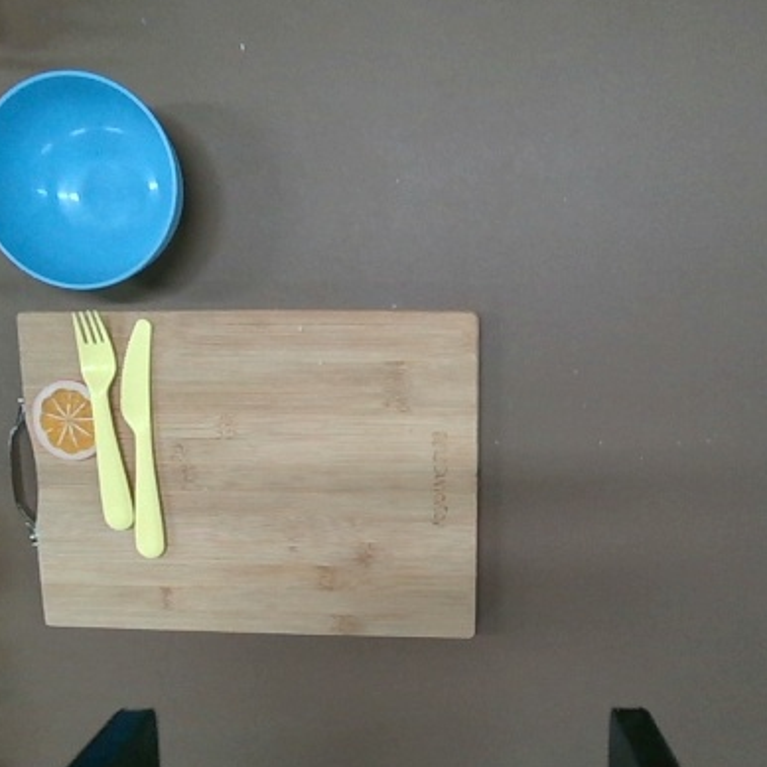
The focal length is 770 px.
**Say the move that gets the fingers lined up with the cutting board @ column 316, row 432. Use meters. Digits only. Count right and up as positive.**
(-0.074, 0.031)

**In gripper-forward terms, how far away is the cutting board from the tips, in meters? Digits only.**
0.386

